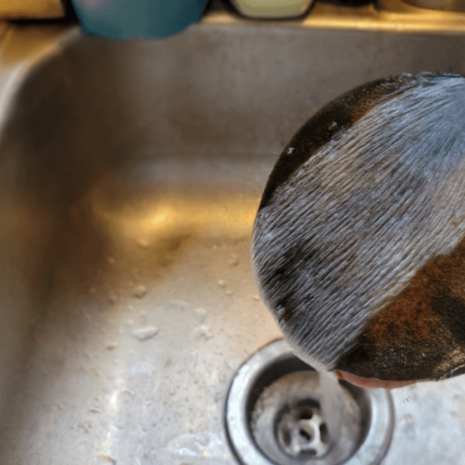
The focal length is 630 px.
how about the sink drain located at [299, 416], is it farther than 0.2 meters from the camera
yes

